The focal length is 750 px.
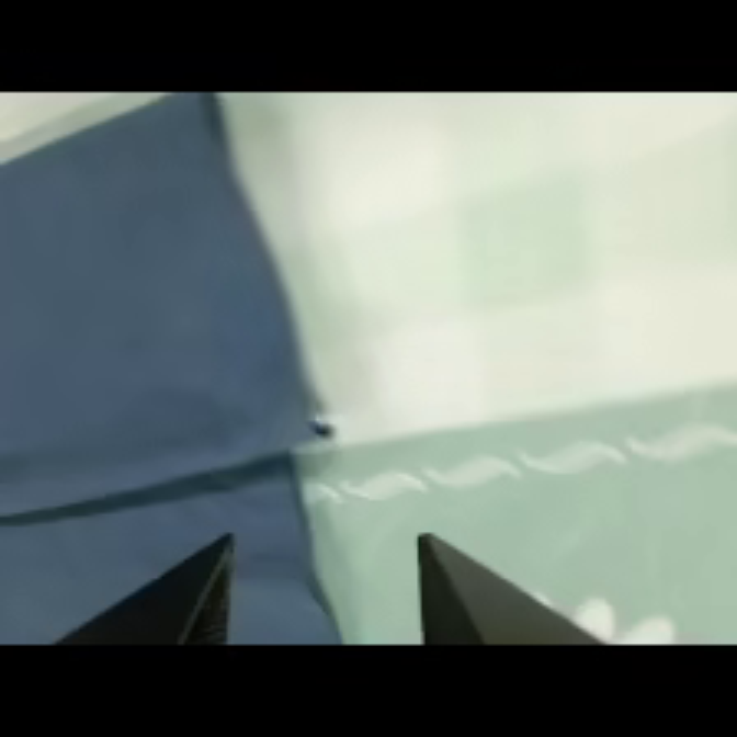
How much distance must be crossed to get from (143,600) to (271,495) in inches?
7.18

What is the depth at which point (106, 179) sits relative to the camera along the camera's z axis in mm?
305

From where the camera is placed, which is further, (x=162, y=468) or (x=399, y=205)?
(x=162, y=468)

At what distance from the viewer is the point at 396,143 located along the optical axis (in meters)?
0.261

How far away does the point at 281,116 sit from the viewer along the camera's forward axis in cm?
27.1

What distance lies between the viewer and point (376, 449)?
0.305 m

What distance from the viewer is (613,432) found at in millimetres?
271

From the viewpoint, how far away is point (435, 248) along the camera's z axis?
27.0 cm

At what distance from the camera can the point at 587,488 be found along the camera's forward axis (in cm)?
28.2

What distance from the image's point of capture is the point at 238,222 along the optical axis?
0.292m

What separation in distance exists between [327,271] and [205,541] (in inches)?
5.73

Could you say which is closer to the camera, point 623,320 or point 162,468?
point 623,320

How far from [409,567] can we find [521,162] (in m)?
0.166

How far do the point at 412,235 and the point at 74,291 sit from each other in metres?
0.154

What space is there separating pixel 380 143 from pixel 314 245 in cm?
4.4

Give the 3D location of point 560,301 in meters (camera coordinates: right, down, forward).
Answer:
(0.084, -0.038, 0.262)

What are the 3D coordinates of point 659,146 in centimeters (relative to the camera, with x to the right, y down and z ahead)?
(10.6, -8.3, 23.7)

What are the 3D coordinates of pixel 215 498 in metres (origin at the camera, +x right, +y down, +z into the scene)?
(-0.048, 0.041, 0.344)

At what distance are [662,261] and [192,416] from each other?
196 millimetres

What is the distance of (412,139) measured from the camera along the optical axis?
25.9 cm
